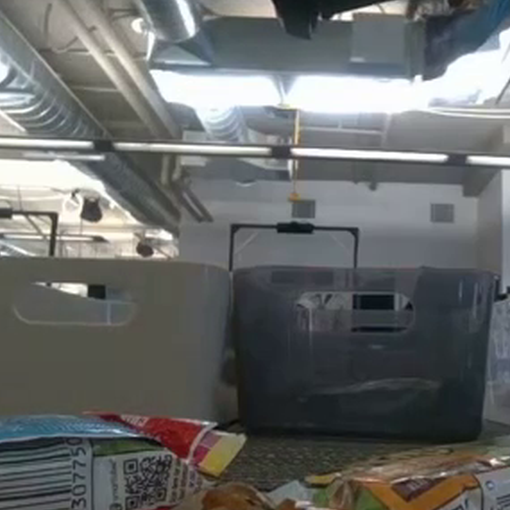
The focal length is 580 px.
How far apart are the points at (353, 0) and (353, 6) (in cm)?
0.6
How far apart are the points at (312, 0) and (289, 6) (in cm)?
3.7
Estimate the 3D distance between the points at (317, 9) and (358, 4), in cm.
6.5
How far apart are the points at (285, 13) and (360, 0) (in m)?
0.046
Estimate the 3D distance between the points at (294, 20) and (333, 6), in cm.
3.6
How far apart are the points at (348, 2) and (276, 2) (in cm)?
4.6
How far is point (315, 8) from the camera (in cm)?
30.5
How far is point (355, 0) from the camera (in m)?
0.245
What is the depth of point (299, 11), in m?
0.274
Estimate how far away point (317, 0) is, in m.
0.304
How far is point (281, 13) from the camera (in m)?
0.274
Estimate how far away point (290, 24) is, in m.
0.285
